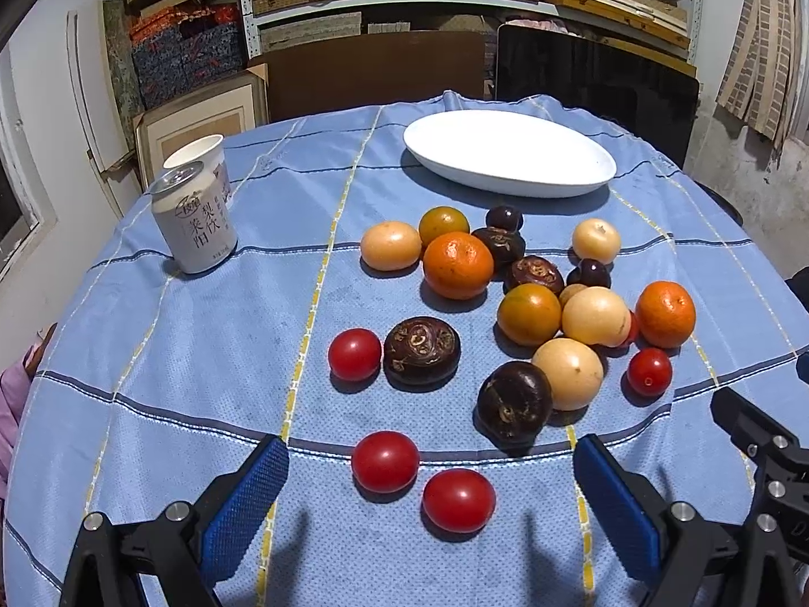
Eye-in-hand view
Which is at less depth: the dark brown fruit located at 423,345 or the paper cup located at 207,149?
dark brown fruit
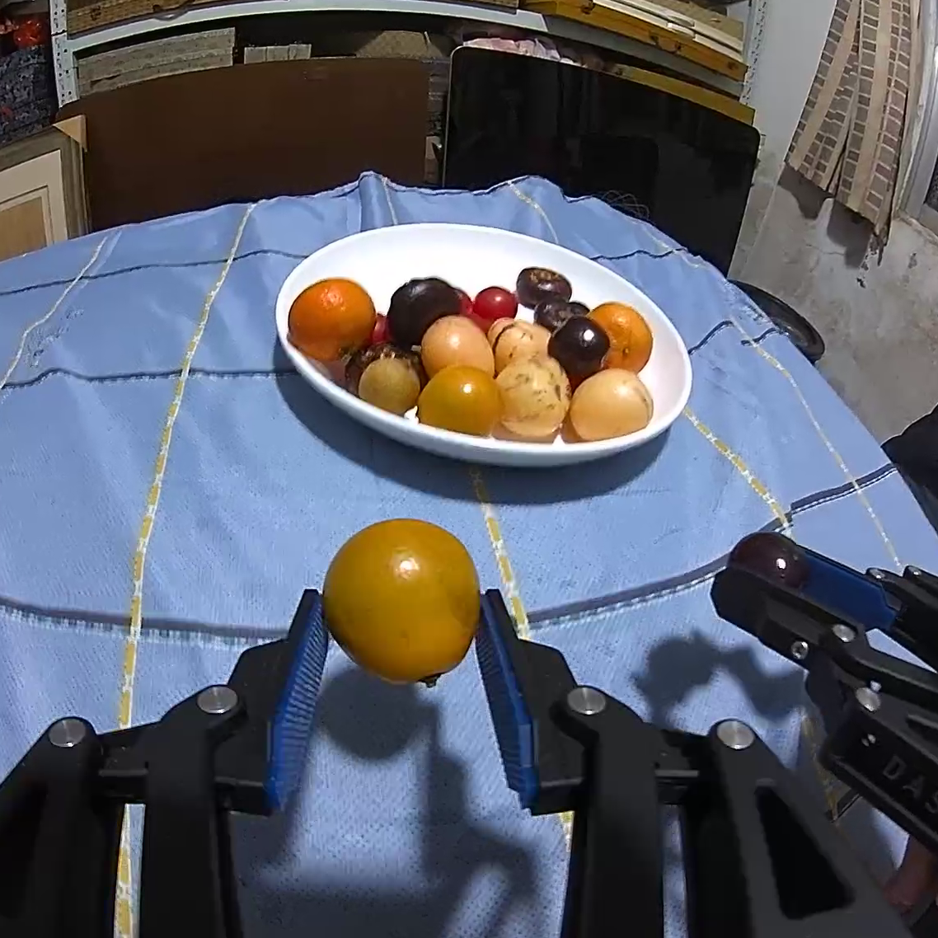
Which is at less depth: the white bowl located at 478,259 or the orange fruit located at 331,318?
orange fruit
